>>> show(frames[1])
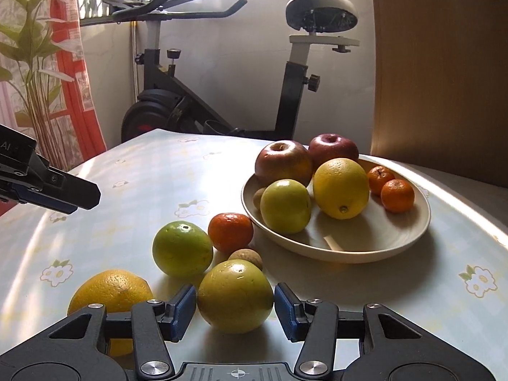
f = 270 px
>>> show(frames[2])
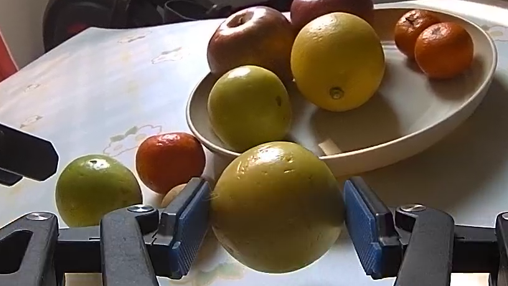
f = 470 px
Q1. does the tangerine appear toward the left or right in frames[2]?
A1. right

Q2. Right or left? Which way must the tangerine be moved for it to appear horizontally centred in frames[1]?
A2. left

